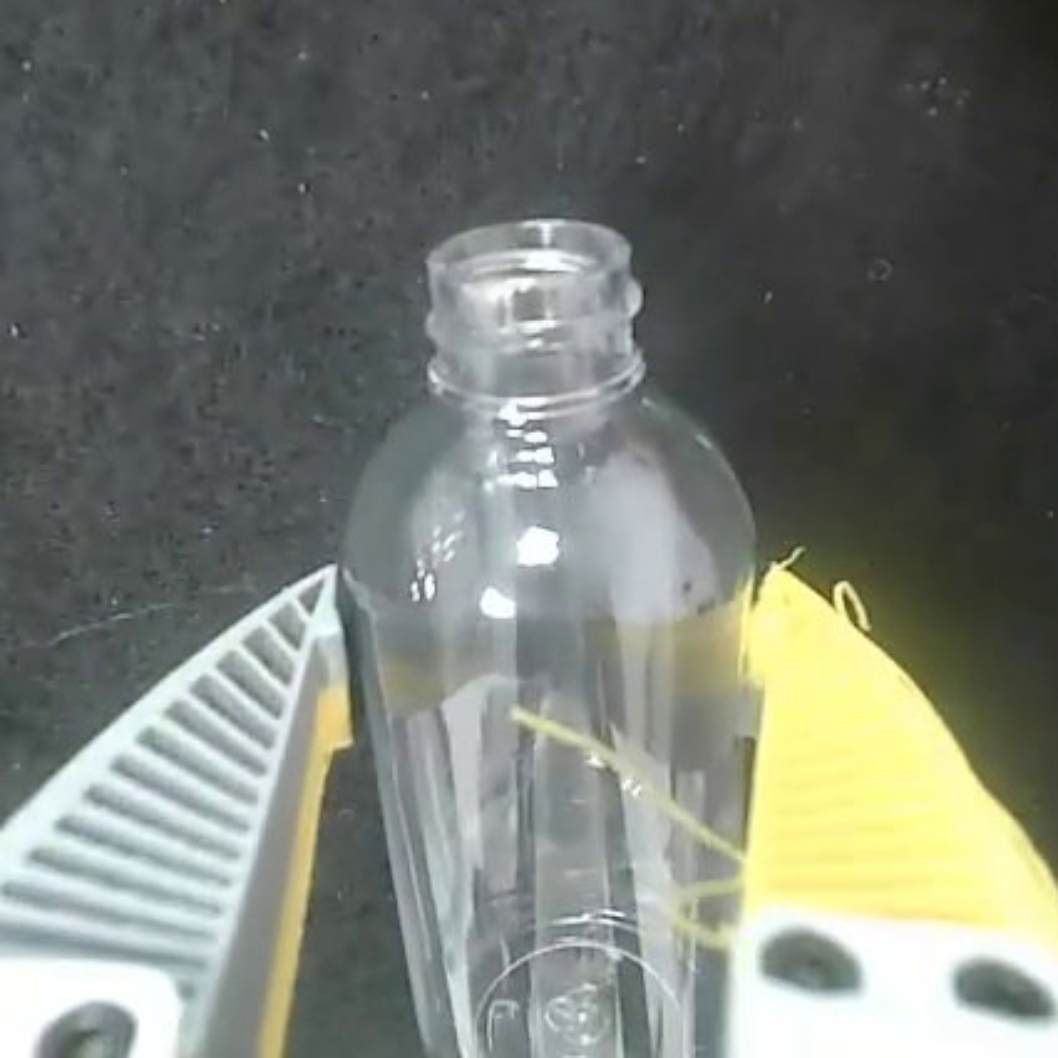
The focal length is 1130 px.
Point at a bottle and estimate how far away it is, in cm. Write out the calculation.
Position in the image: (550, 550)
Opposite edges: (348, 639), (741, 639)
Size in pixels = 741 − 348 = 393 px
Physical size ≈ 4.1 cm
Depth = focal length × physical size ÷ size in pixels = 1130 × 4.1 ÷ 393 = 11.8 cm
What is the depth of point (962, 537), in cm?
15.2
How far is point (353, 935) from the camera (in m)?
0.17
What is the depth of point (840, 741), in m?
0.10
